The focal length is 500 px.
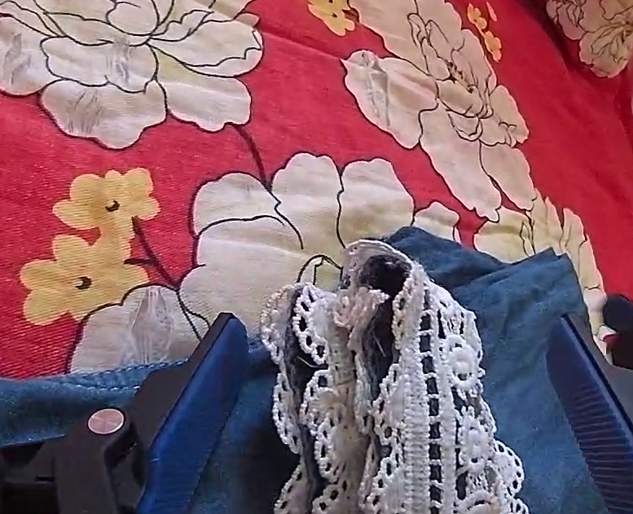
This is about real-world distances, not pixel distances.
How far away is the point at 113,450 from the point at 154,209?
75 mm

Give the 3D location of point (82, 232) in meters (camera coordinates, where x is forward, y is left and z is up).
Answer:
(0.118, 0.060, 0.005)

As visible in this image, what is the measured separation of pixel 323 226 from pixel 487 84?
200 mm

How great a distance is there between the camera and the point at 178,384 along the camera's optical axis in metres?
0.093

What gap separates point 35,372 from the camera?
0.099m

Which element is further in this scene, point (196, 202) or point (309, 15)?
point (309, 15)

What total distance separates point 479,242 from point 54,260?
182 mm

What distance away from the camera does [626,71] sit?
1.553ft

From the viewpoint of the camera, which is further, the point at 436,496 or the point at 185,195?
the point at 185,195

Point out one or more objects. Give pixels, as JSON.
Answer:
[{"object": "bunched lace hem", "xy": [427, 451]}, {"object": "white lace hem", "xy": [468, 335]}]

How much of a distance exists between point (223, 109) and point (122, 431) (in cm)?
11.4

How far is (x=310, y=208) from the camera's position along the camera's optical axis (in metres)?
0.170

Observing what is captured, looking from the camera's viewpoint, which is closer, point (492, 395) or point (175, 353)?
point (175, 353)

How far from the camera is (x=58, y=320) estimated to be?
0.107 m

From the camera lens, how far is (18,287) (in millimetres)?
103

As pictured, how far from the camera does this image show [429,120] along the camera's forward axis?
0.236 m

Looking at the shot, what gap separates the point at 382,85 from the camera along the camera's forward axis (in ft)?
0.730

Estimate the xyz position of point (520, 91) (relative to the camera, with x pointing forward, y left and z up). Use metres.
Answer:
(0.339, -0.151, 0.123)
